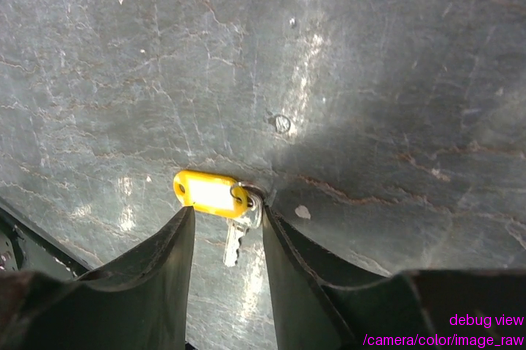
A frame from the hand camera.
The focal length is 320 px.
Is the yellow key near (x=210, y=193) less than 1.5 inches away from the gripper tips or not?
yes

